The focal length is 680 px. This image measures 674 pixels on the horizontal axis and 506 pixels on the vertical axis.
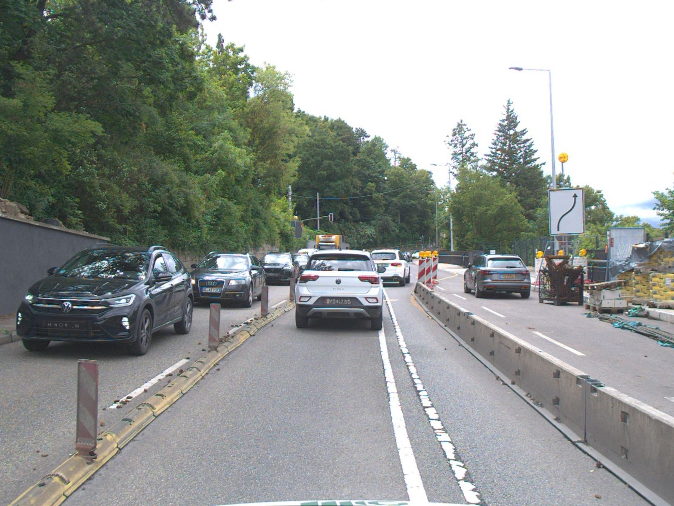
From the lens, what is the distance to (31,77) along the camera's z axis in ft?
53.5

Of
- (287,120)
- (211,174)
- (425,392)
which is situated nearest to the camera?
(425,392)

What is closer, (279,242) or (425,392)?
(425,392)

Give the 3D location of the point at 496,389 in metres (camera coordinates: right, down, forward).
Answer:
(1.84, 1.50, 7.91)

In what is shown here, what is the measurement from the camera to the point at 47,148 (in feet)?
56.0

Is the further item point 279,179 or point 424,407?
point 279,179

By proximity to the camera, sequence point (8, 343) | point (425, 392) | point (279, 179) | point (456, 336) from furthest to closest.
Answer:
point (279, 179), point (456, 336), point (8, 343), point (425, 392)

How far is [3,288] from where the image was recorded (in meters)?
13.1

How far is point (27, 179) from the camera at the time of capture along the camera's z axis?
1649 centimetres

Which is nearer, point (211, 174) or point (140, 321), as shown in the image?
point (140, 321)

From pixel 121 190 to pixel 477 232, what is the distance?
140ft

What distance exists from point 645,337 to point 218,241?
961 inches

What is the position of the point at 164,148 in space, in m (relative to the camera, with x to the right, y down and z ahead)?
(-7.55, -4.36, 29.65)

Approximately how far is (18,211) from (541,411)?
13002 mm

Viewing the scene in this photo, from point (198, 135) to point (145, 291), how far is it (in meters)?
30.0

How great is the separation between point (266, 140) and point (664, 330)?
3963 cm

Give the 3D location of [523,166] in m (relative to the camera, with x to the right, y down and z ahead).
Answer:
(21.79, -9.64, 80.13)

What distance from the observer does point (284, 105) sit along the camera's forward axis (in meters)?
48.1

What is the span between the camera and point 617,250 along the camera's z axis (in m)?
19.7

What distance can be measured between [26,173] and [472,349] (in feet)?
37.8

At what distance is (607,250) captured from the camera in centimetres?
1951

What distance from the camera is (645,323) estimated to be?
597 inches

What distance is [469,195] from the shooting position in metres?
60.5
